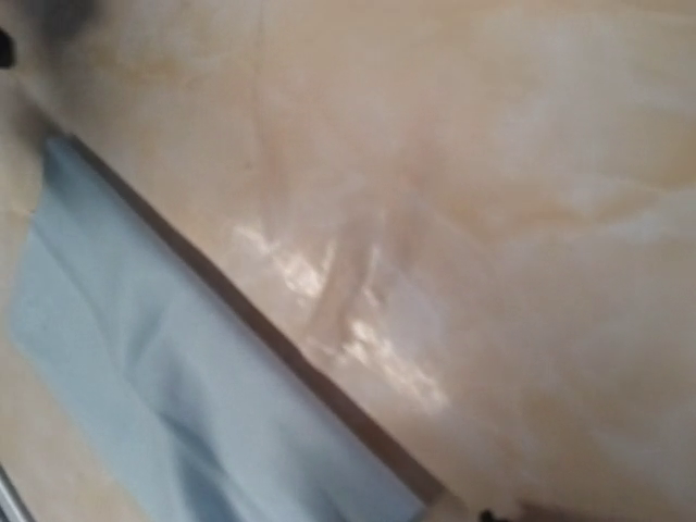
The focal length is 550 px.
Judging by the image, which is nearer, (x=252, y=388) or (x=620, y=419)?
(x=620, y=419)

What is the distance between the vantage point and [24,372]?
167 millimetres

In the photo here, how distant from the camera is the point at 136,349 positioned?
0.452 ft

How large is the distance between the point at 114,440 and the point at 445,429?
0.096 meters

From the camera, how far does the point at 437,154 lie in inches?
3.86

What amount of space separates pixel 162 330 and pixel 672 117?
0.386ft

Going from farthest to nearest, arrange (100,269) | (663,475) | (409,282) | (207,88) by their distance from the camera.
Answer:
1. (100,269)
2. (207,88)
3. (409,282)
4. (663,475)

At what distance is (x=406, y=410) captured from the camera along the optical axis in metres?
0.102

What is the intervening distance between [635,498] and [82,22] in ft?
0.593

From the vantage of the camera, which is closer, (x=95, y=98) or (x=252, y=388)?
(x=252, y=388)

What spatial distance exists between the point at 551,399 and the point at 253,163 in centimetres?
7.6

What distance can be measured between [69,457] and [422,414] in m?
0.118

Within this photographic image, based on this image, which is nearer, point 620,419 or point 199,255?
point 620,419

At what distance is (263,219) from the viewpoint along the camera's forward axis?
0.117 metres

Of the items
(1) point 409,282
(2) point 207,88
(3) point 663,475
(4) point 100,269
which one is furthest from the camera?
(4) point 100,269

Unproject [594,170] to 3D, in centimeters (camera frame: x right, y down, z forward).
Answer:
(4.1, -1.5, 8.5)

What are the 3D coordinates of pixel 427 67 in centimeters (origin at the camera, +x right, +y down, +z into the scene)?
(1.6, -3.6, 9.8)

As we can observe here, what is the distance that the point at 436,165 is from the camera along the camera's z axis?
98 millimetres

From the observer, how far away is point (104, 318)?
144 mm

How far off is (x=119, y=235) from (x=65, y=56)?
6.2cm

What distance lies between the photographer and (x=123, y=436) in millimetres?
142

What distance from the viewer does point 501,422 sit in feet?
0.306

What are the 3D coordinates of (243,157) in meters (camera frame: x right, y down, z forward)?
(-0.022, -0.023, 0.119)
